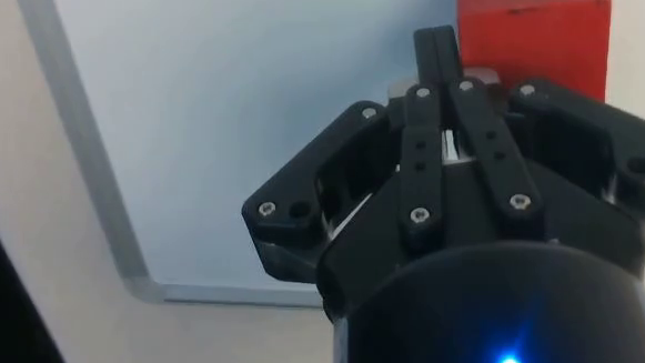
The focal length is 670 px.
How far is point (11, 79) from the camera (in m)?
0.34
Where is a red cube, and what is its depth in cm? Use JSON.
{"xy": [534, 2], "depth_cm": 21.5}
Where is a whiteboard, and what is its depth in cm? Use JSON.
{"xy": [220, 3], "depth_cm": 29.5}
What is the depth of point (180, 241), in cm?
39.4
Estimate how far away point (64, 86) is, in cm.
33.3
